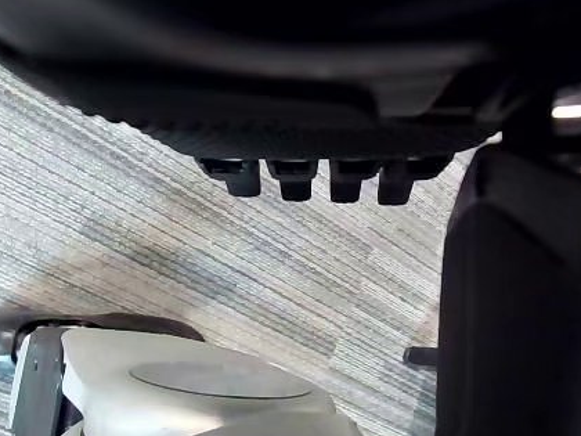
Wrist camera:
**Question:** Tell me the distance from the viewpoint to the surface at (251, 367). (in millimeters) Number only.
**Answer:** 146

**Question:** Is the surface at (8, 76) nearer to the point the photo was taken from than the surface at (242, 433)? Yes or no?
**Answer:** no

**Question:** Need the farther of the surface at (181, 190) and the surface at (441, 147) from the camera.
**Answer:** surface at (181, 190)

